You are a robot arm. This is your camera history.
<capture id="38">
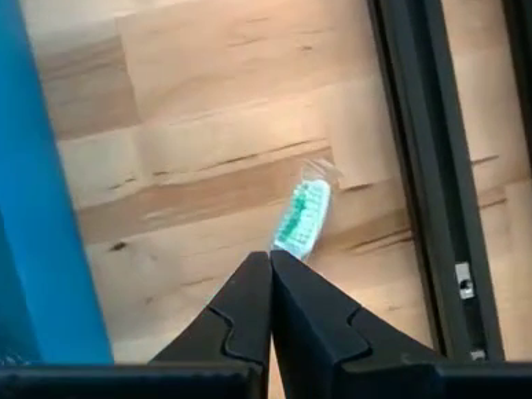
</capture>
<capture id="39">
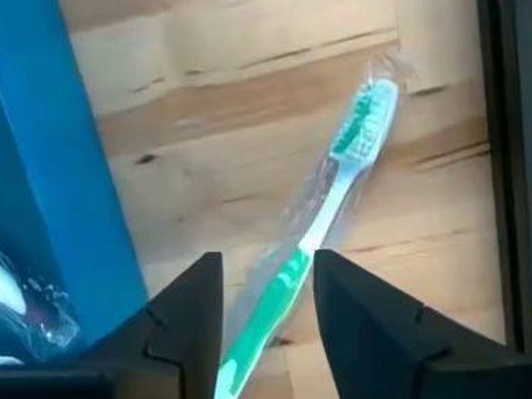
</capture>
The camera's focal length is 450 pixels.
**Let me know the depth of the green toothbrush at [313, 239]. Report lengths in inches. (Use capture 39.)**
6.5

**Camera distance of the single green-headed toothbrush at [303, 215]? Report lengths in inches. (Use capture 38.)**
6.7

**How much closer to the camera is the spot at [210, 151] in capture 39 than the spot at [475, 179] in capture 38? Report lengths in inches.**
1.2

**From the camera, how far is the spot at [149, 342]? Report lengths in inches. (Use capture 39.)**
2.4

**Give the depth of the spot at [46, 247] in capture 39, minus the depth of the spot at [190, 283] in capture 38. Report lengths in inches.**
-1.0

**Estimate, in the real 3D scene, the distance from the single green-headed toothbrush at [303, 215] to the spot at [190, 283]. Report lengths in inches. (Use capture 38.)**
2.2

